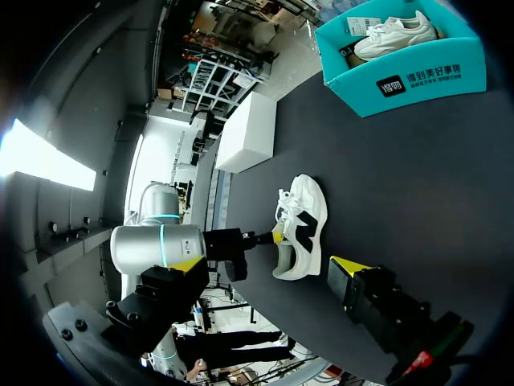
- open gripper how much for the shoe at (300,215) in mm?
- 115 millimeters
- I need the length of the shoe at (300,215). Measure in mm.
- 274 millimeters
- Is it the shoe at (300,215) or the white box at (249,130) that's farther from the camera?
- the white box
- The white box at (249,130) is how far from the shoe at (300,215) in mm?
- 414 millimeters
